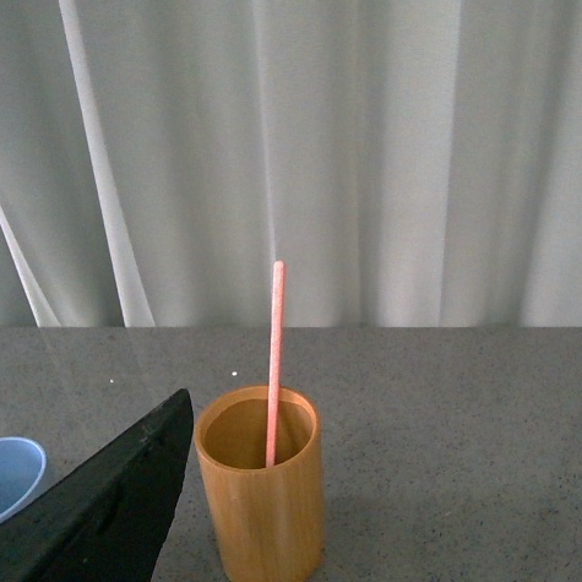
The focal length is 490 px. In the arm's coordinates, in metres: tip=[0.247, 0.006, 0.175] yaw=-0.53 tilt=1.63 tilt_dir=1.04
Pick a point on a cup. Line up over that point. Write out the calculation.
Cup: at (265, 509)
Spot straight below the gripper: below the image
Gap right in the image ≈ -0.062 m
Gap up in the image ≈ 0.128 m
Image right, in the arm's axes = (cos(yaw), sin(yaw)) = (cos(-0.53), sin(-0.53)) = (0.863, -0.506)
Image up, in the arm's axes = (-sin(yaw), cos(yaw)) = (0.506, 0.863)
Move = gap right × image right + gap up × image up = -0.062 × (0.863, -0.506) + 0.128 × (0.506, 0.863) = (0.011, 0.142) m
Target = tip + move = (0.247, 0.006) + (0.011, 0.142) = (0.258, 0.148) m
Distance to move = √(0.011² + 0.142²) = 0.142 m
Lined up before the move (within 0.02 m)? 0.142 ≥ 0.02, so no
